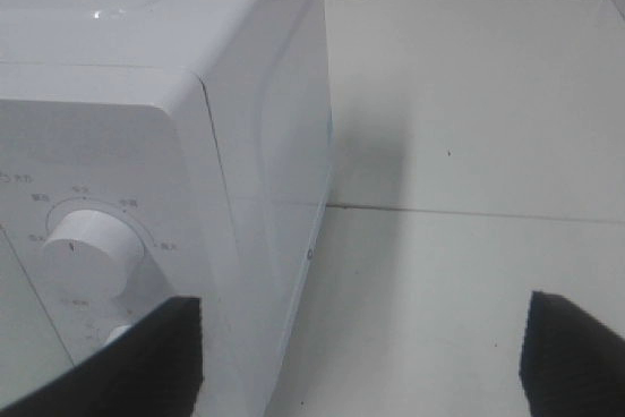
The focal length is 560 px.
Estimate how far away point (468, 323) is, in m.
0.44
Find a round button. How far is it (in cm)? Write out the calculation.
Location: (92, 250)
Opposite edges: (53, 232), (129, 277)
Apparent size = √((129 - 53)² + (277 - 232)²) = 88 px
Actual size ≈ 3.4 cm
Depth = focal length × actual size / apparent size = 560 × 3.4 / 88 = 21.6 cm
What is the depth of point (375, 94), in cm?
72.8
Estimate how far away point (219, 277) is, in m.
0.26
